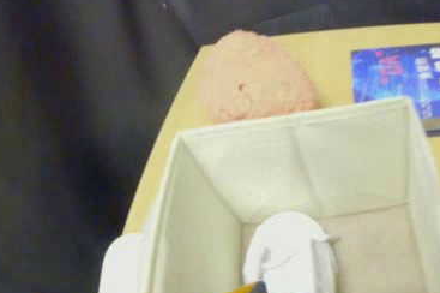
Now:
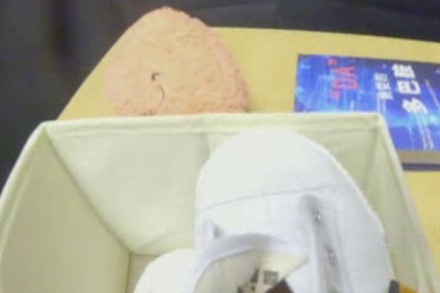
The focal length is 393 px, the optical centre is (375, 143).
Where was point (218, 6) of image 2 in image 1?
[275, 17]
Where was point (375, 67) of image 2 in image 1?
[416, 53]
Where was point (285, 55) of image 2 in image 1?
[341, 53]
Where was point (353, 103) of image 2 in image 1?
[400, 86]
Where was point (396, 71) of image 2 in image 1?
[433, 53]
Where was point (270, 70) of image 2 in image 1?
[330, 67]
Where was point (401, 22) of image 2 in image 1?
[438, 6]
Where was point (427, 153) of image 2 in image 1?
out of view
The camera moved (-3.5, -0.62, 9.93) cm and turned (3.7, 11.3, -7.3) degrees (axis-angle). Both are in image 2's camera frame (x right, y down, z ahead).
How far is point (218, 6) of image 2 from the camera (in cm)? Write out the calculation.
Match in image 1: (275, 17)
Lens distortion: too large to triangulate
Depth by eye ~ 64.9 cm
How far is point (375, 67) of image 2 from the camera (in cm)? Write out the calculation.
Match in image 1: (416, 53)
Lens distortion: too large to triangulate
Depth by eye ~ 48.3 cm
